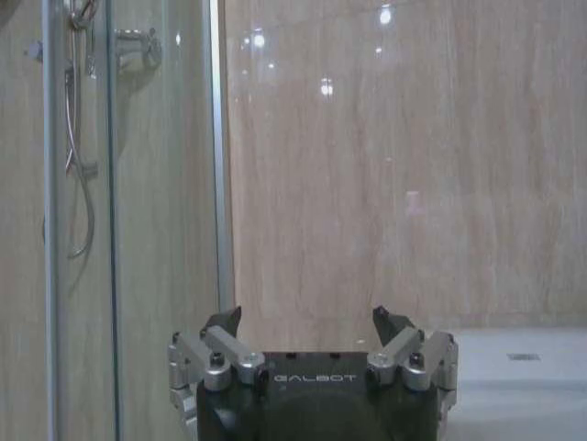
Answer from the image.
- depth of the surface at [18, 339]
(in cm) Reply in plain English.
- The camera sees the surface at [18, 339] at a depth of 84.6 centimetres.
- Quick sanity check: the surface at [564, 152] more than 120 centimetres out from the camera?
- No
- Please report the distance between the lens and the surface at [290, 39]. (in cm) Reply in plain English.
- The distance between the camera and the surface at [290, 39] comes out to 83.2 centimetres.
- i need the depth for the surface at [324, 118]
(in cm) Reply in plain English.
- Relative to the camera, the surface at [324, 118] sits at a depth of 80.0 centimetres.
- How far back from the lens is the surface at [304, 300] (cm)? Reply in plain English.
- In camera coordinates, the surface at [304, 300] has a depth of 78.1 centimetres.
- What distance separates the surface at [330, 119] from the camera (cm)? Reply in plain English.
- The distance between the camera and the surface at [330, 119] comes out to 79.6 centimetres.
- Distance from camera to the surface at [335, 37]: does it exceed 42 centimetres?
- Yes
